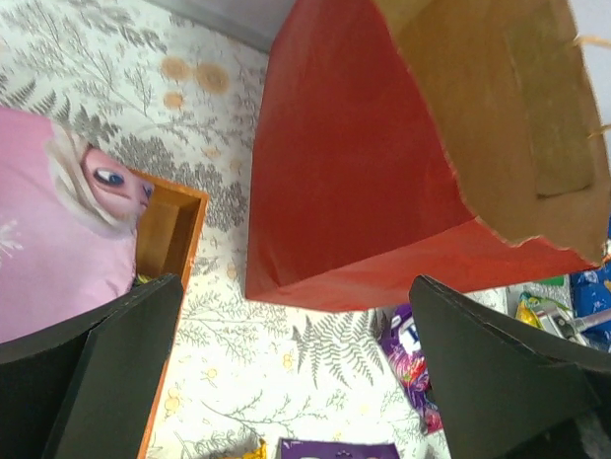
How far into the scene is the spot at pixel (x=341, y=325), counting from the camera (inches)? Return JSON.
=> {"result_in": 17.0}
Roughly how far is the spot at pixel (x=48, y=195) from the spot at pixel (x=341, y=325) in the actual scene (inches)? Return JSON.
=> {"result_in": 12.1}
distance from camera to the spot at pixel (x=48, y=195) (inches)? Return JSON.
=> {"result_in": 9.9}
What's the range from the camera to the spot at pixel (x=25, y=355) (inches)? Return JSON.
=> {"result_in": 2.7}
